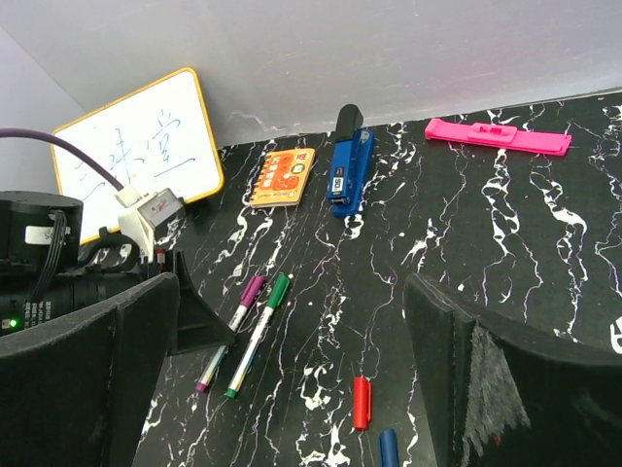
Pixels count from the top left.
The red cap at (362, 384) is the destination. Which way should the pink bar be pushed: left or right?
Left.

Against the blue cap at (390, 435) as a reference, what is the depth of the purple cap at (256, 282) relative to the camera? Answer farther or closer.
Farther.

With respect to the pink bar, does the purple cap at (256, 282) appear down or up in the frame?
Down.

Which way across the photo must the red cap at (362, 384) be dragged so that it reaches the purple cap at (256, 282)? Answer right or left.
Left.

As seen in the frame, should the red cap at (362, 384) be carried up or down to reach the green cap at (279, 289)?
Up.

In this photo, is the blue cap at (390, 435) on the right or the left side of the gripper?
Right.

